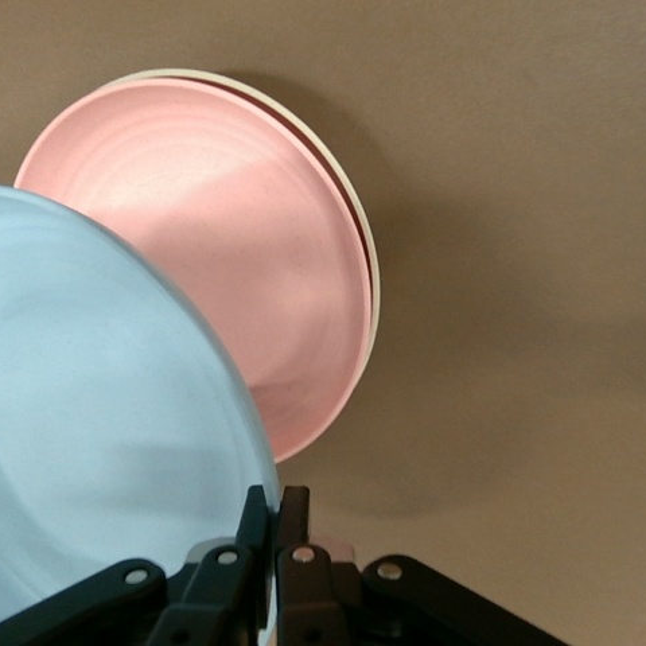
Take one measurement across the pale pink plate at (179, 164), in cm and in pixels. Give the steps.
Real span ≈ 17.4 cm
Opposite edges: (92, 93), (360, 373)
Apparent span = √((360 - 92)² + (373 - 93)²) = 388 px
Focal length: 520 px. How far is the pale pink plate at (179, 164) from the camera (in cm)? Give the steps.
Distance = focal length · real span / apparent span = 520 · 17.4 / 388 = 23.3 cm
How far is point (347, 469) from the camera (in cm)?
30.3
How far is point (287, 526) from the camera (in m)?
0.133
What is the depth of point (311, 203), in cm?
23.6
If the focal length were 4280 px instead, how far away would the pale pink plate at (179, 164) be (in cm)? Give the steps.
Distance = focal length · real span / apparent span = 4280 · 17.4 / 388 = 191.9 cm
